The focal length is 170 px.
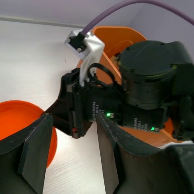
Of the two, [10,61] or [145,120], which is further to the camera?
[10,61]

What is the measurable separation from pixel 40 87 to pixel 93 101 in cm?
29.2

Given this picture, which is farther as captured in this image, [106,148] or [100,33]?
[100,33]

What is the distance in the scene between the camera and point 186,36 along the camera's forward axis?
0.794 metres

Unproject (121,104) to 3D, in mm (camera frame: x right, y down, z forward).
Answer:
(31, 10, 229)

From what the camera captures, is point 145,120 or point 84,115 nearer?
point 145,120

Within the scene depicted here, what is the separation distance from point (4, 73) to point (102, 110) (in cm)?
34.1

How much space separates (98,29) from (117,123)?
1.174ft

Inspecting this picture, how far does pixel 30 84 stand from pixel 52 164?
22.5cm

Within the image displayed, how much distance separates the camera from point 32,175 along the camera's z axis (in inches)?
3.39

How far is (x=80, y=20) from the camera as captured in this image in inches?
31.07

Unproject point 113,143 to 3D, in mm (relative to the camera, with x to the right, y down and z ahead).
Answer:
(8, 22, 82)

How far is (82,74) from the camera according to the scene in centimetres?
22.7

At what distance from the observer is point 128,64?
0.174 meters

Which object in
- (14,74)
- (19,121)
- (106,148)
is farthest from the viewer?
(14,74)

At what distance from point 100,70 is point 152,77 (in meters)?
0.318

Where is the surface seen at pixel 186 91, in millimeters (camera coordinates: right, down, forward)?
(94, -6, 192)

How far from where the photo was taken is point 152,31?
90.0cm

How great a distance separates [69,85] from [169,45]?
12.3 centimetres

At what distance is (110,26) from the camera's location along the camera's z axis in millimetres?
552

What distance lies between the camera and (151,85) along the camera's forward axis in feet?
0.560

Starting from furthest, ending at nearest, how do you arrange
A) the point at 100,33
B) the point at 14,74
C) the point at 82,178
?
the point at 100,33
the point at 14,74
the point at 82,178

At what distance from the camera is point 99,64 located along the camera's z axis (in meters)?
0.233
